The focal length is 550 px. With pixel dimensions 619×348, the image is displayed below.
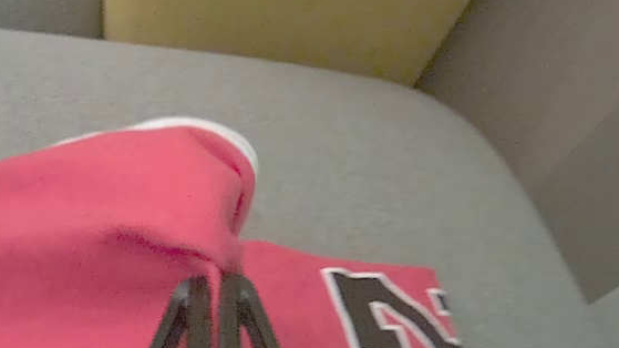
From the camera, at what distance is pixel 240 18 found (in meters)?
0.45

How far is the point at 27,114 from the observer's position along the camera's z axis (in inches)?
11.93

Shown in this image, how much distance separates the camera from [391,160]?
402 mm

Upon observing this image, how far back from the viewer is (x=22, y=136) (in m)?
0.29

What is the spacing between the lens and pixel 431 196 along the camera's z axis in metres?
0.38

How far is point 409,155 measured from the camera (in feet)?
1.35
